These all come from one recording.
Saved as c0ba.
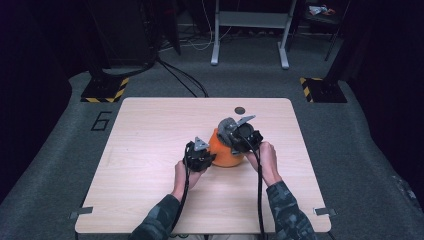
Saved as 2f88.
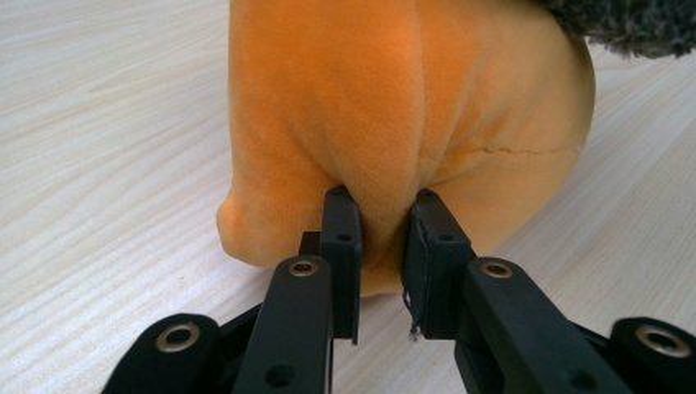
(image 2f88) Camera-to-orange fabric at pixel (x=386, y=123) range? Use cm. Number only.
8.7
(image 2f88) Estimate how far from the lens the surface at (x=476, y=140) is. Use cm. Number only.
10.6
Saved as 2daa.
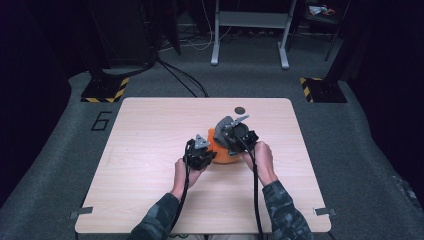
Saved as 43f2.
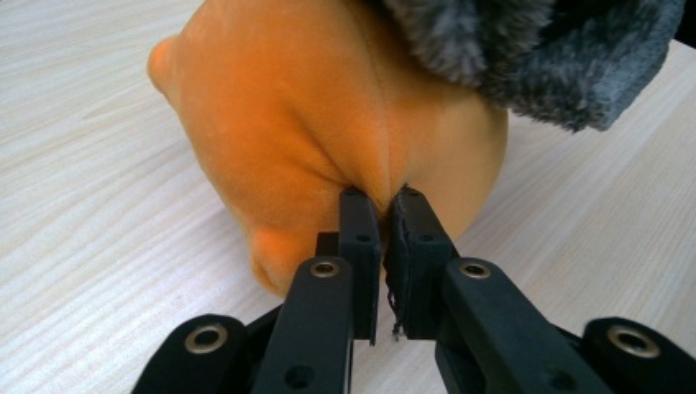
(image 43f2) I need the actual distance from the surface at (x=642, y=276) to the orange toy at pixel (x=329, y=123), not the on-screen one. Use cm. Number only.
19.0
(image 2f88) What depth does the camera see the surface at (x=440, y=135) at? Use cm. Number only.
8.9
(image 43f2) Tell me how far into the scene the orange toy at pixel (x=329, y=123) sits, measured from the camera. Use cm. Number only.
9.0
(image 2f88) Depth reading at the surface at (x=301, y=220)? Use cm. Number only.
10.4
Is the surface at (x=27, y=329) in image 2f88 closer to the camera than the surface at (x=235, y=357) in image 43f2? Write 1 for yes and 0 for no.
0
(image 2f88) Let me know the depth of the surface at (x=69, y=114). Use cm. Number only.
19.8
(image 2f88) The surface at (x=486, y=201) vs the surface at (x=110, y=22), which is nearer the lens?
surface at (x=486, y=201)
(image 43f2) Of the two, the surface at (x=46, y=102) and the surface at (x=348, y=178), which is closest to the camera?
surface at (x=348, y=178)
